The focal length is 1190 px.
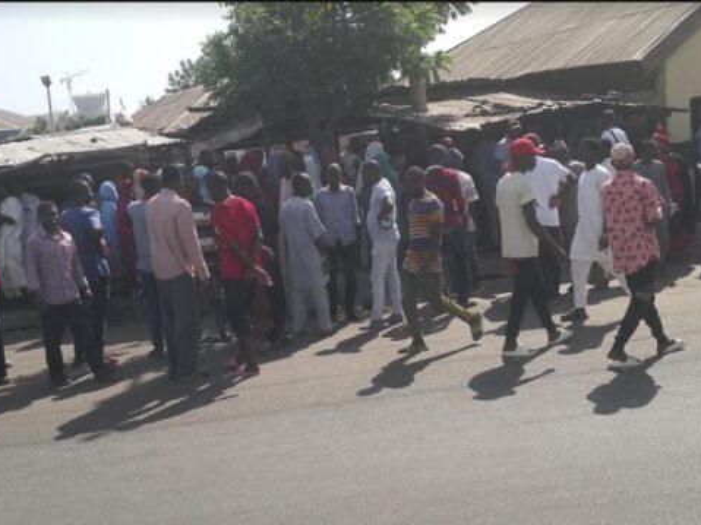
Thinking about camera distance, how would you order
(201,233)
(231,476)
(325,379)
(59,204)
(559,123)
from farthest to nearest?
(559,123) → (59,204) → (201,233) → (325,379) → (231,476)

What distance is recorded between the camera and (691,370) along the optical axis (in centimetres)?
821

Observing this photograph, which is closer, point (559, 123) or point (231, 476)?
point (231, 476)

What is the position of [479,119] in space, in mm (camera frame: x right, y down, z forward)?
(1675, -1865, 15509)

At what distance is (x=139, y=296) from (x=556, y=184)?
503 centimetres

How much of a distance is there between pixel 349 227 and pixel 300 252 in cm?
77

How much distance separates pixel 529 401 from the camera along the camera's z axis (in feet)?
25.5

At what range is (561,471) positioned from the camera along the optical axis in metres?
6.20

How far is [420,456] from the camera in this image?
671 centimetres

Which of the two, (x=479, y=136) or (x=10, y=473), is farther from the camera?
(x=479, y=136)

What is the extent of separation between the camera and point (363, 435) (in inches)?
287

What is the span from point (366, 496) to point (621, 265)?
3.42 meters

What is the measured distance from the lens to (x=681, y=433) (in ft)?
22.0

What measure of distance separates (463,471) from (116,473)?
204 cm

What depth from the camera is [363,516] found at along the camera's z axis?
5777 millimetres

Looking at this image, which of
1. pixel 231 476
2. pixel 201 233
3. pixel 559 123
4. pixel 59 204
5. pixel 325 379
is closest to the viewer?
pixel 231 476

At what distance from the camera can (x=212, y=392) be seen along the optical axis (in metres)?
8.98

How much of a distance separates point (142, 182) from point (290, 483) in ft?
13.5

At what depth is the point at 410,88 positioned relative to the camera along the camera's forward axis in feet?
56.1

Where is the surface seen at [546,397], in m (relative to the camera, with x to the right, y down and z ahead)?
(1.29, 0.88, 7.83)

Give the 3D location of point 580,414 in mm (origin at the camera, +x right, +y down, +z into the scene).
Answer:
(1412, 935, 7326)

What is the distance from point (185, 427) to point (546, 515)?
3100 mm

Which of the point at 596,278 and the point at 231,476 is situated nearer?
the point at 231,476
